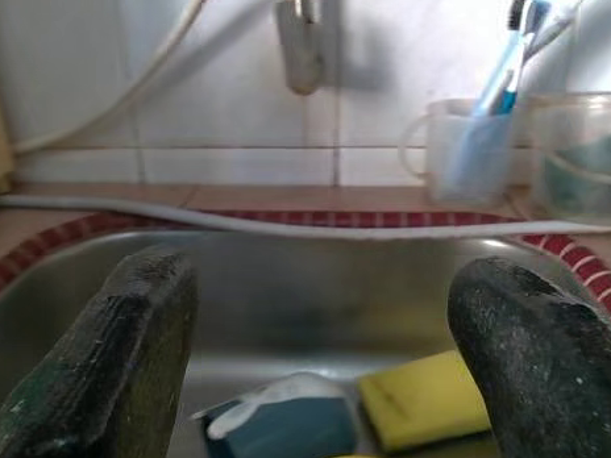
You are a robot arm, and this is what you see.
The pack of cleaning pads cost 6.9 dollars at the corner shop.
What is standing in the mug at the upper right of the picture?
Toothbrushes

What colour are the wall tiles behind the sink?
The wall tiles are white.

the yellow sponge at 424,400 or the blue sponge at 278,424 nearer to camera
blue sponge

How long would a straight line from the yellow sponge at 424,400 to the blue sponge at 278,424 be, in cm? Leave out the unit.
12.9

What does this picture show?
Two dark gripper fingers reach over a metal sink holding a yellow sponge and a dark teal item, with a pale hose, a mug and a clear container along the tiled ledge behind.

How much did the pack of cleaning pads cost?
6.9 dollars

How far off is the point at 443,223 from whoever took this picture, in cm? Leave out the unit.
41.8

